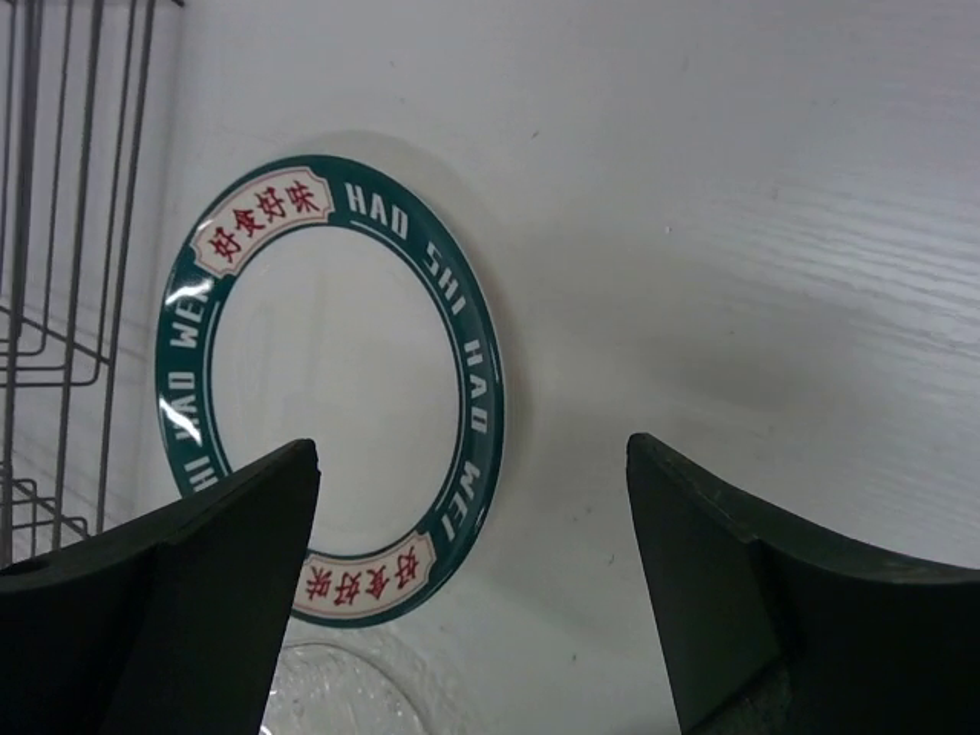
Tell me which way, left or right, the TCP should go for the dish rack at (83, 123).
left
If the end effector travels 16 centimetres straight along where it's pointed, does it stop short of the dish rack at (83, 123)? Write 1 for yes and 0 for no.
1
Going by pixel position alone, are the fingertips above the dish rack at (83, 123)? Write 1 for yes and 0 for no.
0
